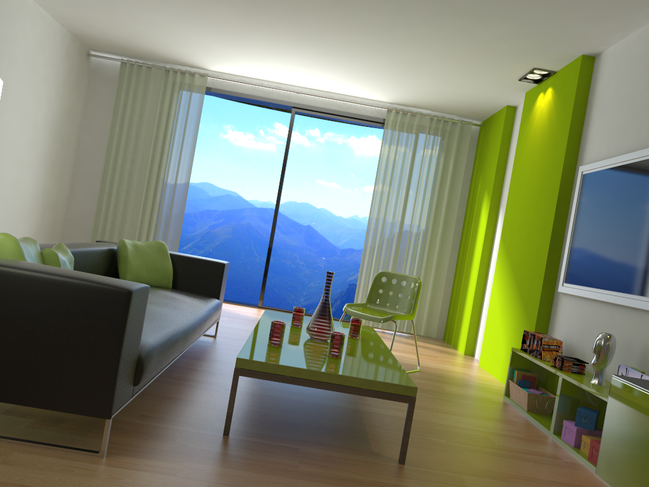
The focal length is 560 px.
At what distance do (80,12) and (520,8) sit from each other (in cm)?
394

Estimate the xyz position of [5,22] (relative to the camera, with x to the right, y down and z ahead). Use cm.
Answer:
(-272, -188, 478)

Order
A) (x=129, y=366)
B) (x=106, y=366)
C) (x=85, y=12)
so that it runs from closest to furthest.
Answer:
(x=106, y=366) < (x=129, y=366) < (x=85, y=12)

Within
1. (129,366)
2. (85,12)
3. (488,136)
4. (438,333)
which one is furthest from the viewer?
(438,333)

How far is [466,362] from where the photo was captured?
5424 millimetres

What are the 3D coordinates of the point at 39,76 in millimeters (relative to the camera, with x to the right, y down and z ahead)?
(-2781, -1630, 5486)

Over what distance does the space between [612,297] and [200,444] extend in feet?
8.37

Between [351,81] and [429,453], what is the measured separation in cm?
426

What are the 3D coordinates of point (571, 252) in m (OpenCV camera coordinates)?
(1.77, 0.06, 4.03)

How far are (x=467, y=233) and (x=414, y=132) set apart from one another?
1.33 metres

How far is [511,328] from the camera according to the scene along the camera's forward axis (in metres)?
4.70

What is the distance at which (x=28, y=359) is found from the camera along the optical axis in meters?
2.00

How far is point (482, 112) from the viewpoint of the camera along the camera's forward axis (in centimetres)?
627

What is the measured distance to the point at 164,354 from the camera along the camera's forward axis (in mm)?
2573

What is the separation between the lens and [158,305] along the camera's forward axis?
3.36 m

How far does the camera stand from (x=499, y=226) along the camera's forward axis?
5.75 meters

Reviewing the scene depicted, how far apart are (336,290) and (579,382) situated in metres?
9.79

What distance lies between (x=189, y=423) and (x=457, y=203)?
478 cm

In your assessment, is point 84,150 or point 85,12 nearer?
point 85,12

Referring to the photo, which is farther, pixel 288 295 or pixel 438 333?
pixel 288 295

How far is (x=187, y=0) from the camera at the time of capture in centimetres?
453

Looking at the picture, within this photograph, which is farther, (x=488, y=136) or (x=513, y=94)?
(x=488, y=136)

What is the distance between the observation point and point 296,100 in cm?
667
